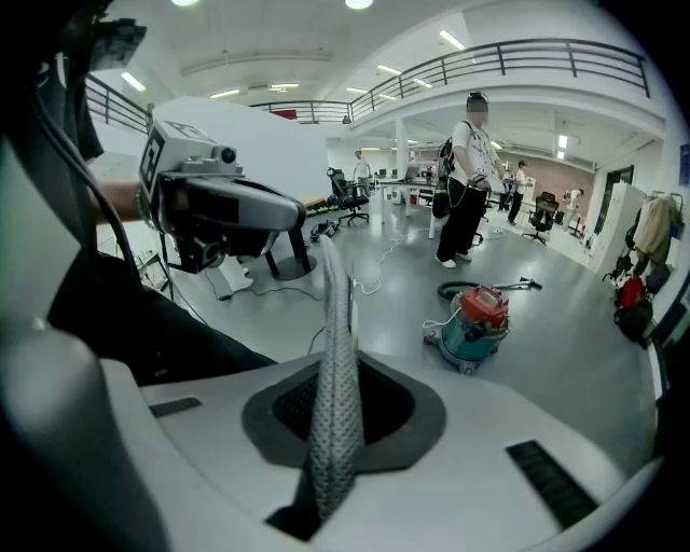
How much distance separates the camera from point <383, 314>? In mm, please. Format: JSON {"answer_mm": 1214}
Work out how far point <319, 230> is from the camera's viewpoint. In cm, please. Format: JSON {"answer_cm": 277.4}
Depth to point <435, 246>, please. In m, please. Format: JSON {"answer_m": 2.066}
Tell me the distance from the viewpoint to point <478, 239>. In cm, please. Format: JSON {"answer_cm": 210.7}
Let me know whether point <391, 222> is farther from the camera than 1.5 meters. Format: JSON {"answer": true}
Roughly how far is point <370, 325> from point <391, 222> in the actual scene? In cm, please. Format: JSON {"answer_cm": 243.9}
